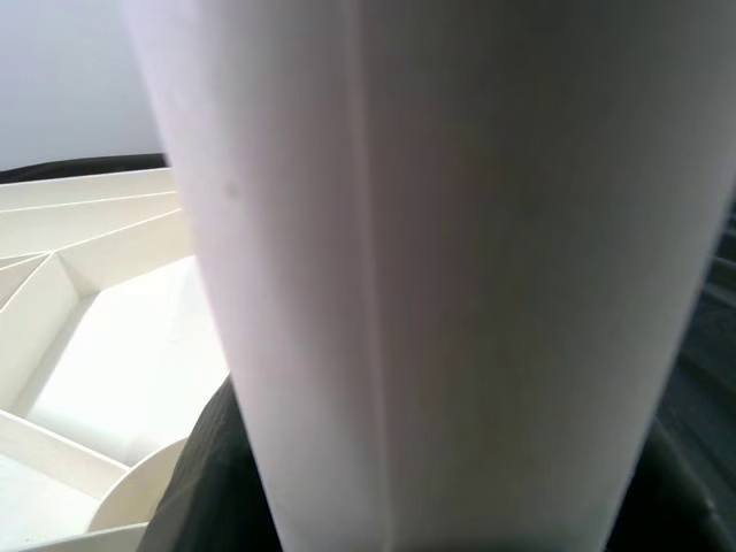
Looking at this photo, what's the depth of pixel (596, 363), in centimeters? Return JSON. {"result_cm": 5.0}
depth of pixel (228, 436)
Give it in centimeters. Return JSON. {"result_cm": 6.5}
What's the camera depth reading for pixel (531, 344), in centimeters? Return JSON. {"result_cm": 4.7}
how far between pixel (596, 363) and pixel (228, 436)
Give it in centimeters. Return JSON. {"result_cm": 4.8}
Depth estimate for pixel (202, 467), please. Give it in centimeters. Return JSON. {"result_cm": 6.1}
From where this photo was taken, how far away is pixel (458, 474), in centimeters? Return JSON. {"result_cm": 5.5}
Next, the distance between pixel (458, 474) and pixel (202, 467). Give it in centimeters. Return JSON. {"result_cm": 3.3}
